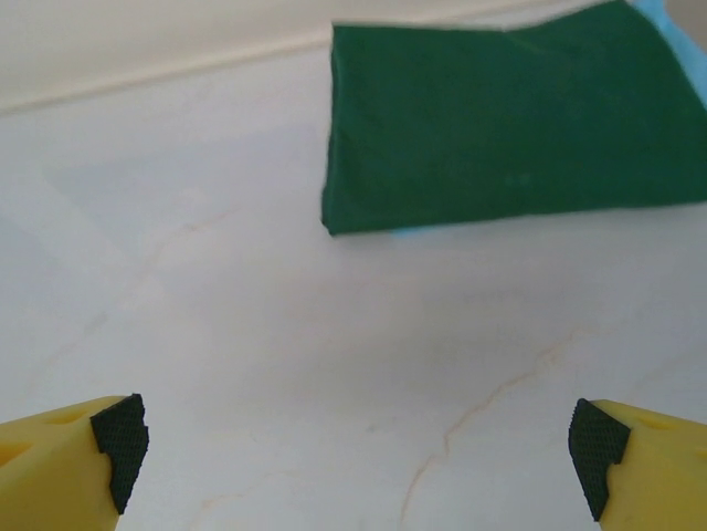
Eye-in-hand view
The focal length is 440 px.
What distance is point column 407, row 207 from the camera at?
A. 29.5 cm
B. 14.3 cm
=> A
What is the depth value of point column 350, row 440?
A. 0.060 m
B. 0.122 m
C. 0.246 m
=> C
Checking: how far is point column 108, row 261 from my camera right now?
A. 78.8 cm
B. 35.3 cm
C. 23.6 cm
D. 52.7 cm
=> B
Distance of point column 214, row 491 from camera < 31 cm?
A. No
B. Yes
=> B
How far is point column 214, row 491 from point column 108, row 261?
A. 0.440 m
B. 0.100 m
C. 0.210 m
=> C
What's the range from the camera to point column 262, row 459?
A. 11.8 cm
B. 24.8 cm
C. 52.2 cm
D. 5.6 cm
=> B
